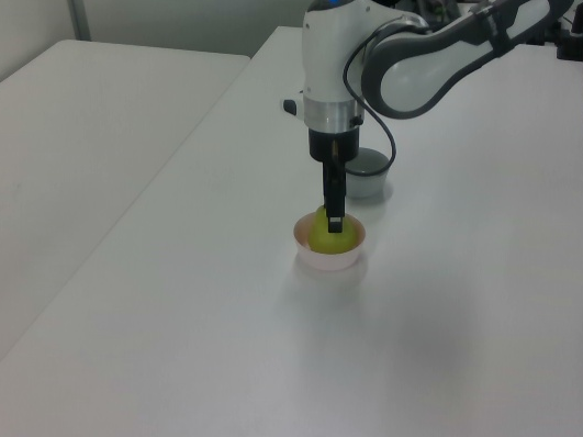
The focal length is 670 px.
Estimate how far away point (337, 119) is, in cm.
92.4
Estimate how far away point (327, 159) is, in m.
0.97
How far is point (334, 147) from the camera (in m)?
0.95
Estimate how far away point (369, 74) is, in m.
0.81
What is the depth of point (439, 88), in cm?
80.2
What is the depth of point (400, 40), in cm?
80.7
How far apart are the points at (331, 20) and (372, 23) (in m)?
0.06
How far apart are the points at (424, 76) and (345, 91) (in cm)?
13.7
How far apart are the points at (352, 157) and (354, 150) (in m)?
0.01
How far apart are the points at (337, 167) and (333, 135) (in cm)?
4.7
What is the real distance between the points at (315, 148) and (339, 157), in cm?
3.7
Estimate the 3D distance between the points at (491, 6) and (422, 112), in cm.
14.3
